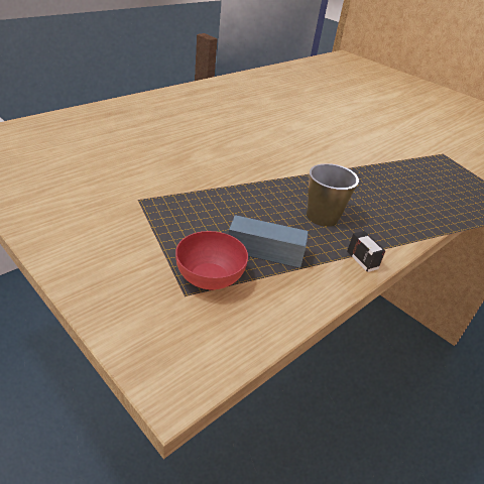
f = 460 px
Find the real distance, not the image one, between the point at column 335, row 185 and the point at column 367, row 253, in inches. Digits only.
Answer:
6.1
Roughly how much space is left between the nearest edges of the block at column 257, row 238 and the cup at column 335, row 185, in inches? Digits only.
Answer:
3.0
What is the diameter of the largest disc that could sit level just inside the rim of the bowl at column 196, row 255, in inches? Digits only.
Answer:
3.7
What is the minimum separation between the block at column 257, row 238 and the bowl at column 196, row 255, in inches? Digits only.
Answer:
0.6
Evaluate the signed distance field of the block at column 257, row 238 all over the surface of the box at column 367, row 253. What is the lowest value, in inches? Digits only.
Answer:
2.8
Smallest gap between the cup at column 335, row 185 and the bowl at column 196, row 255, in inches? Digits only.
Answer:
6.7
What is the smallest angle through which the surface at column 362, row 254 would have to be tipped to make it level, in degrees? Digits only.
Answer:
90
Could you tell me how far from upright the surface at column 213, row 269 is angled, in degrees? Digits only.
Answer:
89
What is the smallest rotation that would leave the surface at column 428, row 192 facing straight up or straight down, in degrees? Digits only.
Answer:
0
